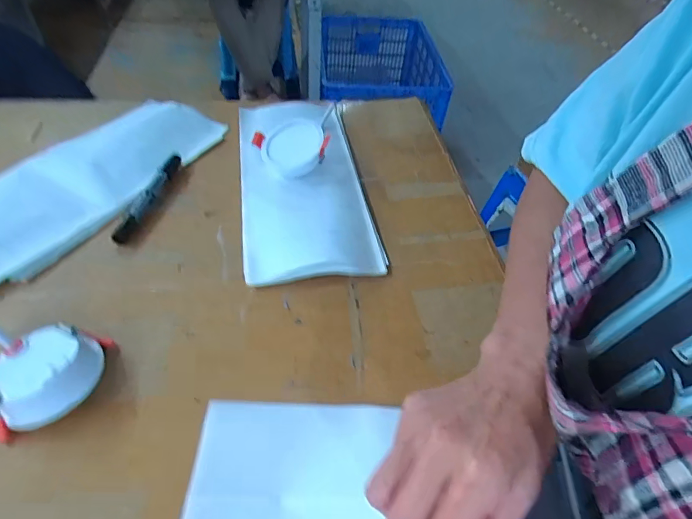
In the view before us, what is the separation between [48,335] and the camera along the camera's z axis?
1.021ft

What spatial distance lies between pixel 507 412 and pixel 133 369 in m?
0.27

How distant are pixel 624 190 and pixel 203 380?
293 mm

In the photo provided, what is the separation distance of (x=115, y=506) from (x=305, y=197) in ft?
1.00

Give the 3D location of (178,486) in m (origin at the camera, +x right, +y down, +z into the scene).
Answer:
(-0.108, 0.146, 0.278)

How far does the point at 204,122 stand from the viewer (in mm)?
552

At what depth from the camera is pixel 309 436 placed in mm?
301

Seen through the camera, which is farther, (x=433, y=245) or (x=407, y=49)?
(x=407, y=49)

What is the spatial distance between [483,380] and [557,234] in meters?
0.10

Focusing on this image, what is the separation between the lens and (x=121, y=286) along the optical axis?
381mm

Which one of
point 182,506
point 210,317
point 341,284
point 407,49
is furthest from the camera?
point 407,49

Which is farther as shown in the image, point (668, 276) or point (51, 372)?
point (51, 372)

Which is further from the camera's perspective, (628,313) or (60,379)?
(60,379)

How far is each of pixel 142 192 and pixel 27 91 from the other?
3.537 ft

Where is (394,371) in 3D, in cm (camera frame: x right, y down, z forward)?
(3.9, 8.9, 34.6)

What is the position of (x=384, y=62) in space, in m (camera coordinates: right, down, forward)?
(0.201, -1.031, 2.263)

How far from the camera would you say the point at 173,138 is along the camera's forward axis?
1.647 ft

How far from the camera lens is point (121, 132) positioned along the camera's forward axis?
514mm

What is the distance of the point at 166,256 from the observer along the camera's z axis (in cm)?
40.9

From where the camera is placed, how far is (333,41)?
6.732 ft

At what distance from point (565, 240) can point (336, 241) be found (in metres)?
0.22

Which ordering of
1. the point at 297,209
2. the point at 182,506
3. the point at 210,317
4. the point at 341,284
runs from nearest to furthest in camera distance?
the point at 182,506, the point at 210,317, the point at 341,284, the point at 297,209

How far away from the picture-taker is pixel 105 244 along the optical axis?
1.360 feet
